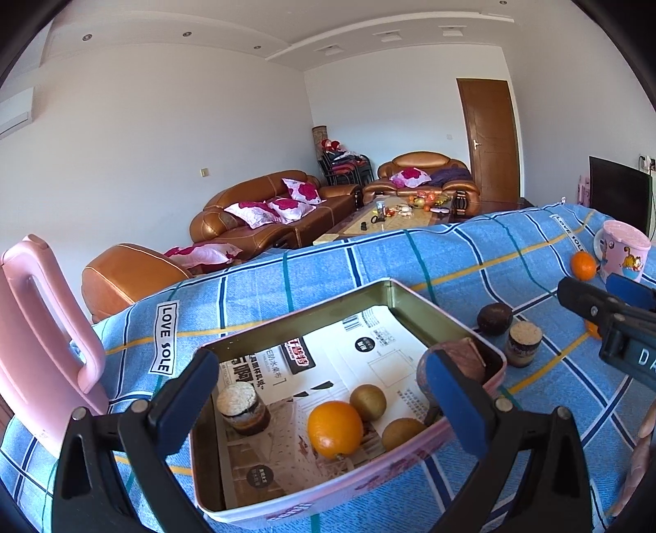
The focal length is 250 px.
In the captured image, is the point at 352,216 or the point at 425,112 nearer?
the point at 352,216

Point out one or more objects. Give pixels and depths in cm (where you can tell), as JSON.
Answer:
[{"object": "pink-sided metal tin", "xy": [361, 484], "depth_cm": 9.5}, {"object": "big brown round fruit", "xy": [459, 361]}, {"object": "printed paper sheet", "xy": [369, 353], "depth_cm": 21.8}]

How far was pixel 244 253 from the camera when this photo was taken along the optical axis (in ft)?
5.657

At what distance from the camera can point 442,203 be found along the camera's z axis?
5.864 ft

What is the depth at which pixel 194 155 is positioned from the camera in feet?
6.876

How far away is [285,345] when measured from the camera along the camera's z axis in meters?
0.231

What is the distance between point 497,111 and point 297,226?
3642 mm

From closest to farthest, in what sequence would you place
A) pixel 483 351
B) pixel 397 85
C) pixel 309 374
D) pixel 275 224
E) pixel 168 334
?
1. pixel 483 351
2. pixel 309 374
3. pixel 168 334
4. pixel 275 224
5. pixel 397 85

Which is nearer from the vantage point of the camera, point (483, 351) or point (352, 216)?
point (483, 351)

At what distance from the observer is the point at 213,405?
0.609 ft

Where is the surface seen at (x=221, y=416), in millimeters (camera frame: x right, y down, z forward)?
(-83, 114, 176)

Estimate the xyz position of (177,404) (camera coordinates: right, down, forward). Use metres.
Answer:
(-0.048, 0.041, 0.067)

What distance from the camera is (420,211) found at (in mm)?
1674

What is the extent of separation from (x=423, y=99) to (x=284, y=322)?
426.7cm

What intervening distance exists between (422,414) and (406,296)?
0.358ft

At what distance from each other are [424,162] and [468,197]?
94.8 centimetres

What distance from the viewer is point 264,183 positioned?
2674 millimetres

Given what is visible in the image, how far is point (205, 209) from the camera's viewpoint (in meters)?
2.238
